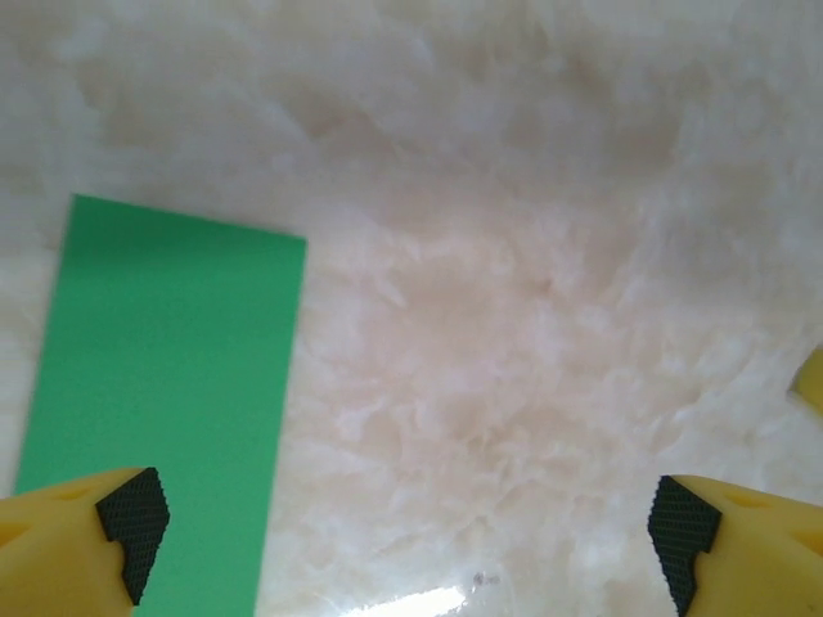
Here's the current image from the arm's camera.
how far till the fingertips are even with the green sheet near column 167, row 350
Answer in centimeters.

11.7 cm

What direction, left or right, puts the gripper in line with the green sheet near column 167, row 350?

left

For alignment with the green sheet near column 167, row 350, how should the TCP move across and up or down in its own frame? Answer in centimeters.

left 10.3 cm and down 3.7 cm

